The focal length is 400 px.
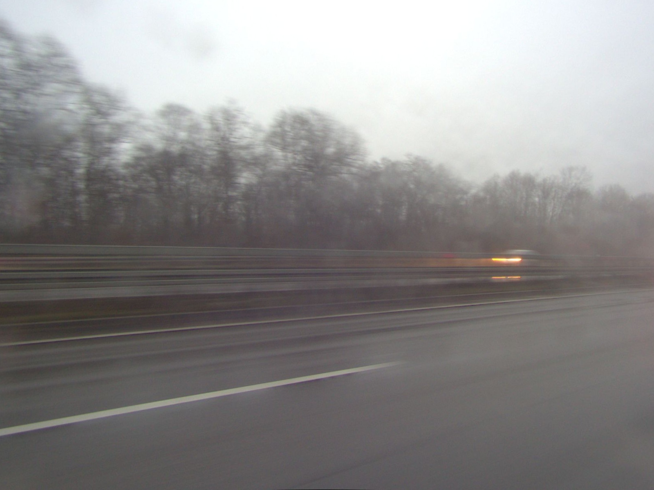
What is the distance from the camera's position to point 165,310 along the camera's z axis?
26.7 feet

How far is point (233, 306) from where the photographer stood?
8894mm

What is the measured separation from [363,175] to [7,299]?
36.1 m

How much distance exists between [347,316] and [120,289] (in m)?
5.17

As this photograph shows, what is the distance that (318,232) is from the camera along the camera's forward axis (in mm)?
42026

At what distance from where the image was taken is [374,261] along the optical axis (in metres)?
12.0

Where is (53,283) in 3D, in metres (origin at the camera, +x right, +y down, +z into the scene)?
(-5.26, 0.70, 7.72)

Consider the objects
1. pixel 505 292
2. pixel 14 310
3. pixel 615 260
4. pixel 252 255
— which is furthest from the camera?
pixel 615 260

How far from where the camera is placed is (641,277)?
68.4 feet

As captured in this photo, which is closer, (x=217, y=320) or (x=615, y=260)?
(x=217, y=320)

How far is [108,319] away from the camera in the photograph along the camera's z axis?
7.55m

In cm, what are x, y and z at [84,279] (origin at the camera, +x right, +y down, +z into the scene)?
(-486, 68, 804)

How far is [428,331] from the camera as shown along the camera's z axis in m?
7.38

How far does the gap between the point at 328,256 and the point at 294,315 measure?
2.61 meters

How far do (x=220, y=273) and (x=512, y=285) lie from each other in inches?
413

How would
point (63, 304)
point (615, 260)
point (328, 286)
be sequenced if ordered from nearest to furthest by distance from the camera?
point (63, 304) → point (328, 286) → point (615, 260)

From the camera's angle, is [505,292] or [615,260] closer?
[505,292]

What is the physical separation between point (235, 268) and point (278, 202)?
1373 inches

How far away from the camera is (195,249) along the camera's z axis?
9.35 meters

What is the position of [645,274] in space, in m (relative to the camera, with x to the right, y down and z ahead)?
(16.79, 1.49, 21.27)

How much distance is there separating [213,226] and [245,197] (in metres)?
8.11

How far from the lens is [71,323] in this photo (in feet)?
23.5

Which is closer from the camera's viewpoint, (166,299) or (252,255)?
(166,299)
